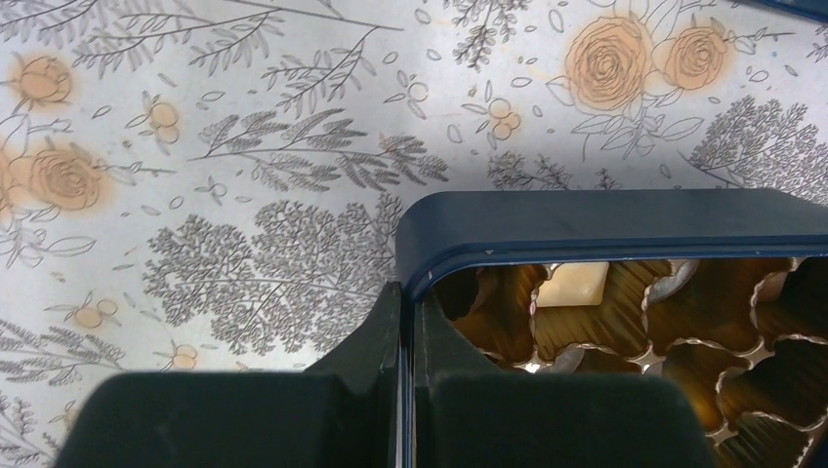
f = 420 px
Lateral offset, tool tip to the ribbed gold liner near [604, 326], in cm?
=> 7.7 centimetres right
